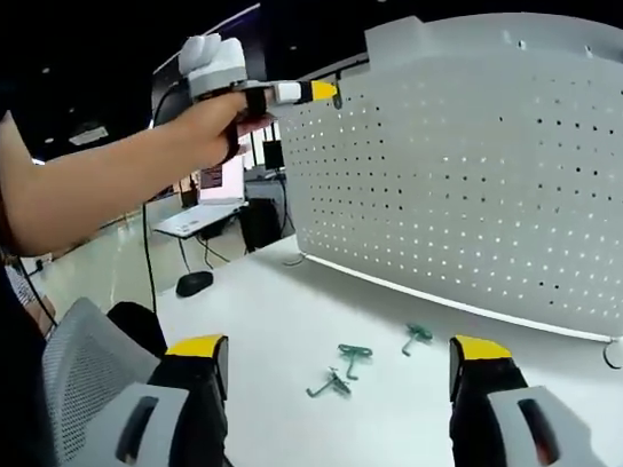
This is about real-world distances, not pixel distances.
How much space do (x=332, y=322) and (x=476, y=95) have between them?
380 millimetres

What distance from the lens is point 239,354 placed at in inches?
12.43

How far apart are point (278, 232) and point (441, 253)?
2.524 m

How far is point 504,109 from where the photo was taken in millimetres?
185

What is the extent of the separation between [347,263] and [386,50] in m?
3.035

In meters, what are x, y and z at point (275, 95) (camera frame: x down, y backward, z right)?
(-0.151, -0.235, -0.043)

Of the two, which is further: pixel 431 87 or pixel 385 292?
pixel 385 292

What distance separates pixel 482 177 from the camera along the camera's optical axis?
240 mm

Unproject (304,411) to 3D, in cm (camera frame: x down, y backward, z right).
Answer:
(19.8, -21.6, -1.3)

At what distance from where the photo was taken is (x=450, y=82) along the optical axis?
0.223 m

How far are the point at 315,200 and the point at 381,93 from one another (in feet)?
0.851

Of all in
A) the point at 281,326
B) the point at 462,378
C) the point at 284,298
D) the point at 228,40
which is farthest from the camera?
the point at 284,298

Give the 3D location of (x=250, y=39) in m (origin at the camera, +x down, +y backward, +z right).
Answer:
(-0.564, -0.527, -0.197)

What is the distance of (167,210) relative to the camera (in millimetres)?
3872

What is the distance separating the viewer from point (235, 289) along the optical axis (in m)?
0.502

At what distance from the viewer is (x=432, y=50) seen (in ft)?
6.287

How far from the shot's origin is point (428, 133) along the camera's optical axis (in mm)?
275

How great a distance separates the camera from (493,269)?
26.2 centimetres

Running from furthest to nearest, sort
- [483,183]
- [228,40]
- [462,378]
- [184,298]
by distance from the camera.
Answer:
1. [184,298]
2. [483,183]
3. [228,40]
4. [462,378]

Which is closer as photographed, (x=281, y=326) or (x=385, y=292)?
(x=281, y=326)

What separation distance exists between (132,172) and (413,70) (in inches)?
14.15

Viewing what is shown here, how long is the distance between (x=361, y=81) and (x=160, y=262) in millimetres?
3367

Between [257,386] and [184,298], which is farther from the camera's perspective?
[184,298]
